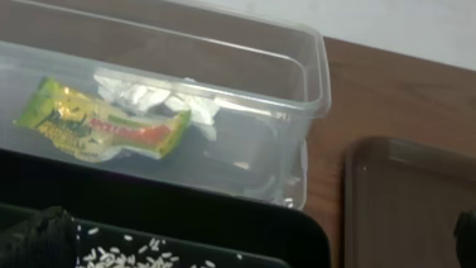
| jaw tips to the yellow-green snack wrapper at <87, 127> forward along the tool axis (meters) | 0.168 |
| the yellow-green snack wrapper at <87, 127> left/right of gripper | left |
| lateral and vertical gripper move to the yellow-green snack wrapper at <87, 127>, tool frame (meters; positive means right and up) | [-0.122, -0.078] |
